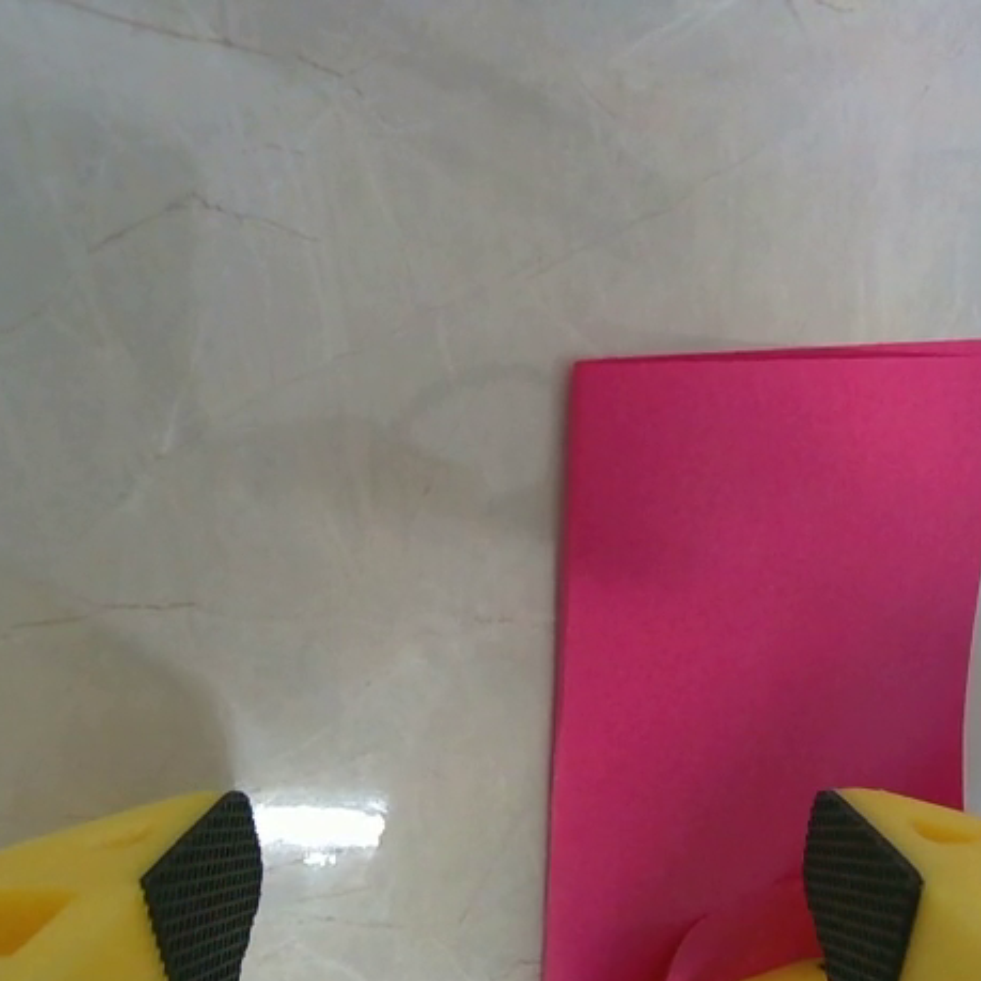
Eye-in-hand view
Q: How far left/right, up/down and in/out from the fingertips is the paper at pixel (779, 511)? Use inches.
A: right by 2 inches / up by 1 inch / forward by 2 inches
